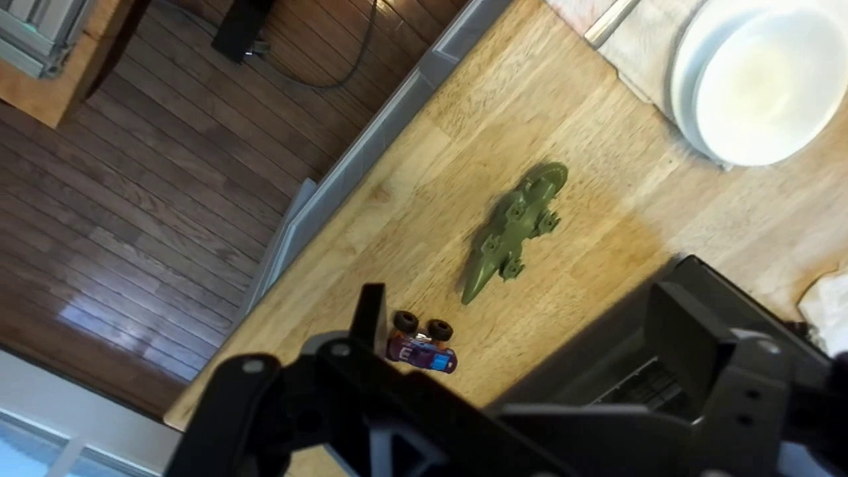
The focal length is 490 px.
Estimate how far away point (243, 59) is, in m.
1.259
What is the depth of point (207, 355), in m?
1.683
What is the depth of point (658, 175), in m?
0.504
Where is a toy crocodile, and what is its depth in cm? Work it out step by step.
Position in the image: (522, 220)
Edge pixels: (461, 300), (564, 165)
Size in the image = √((564 - 461)² + (300 - 165)²) = 170 px
Actual size ≈ 16.5 cm
Distance from the camera = focal length × actual size / size in the image = 490 × 16.5 / 170 = 47.6 cm
